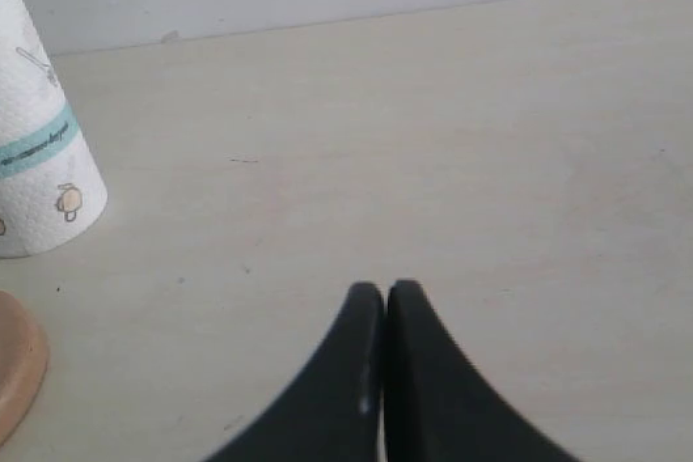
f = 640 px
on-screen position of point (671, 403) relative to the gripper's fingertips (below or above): below
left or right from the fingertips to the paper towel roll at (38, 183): left
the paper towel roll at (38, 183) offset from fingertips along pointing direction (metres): 0.269
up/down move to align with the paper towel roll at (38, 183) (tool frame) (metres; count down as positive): 0.083
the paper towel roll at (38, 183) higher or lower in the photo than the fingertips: higher
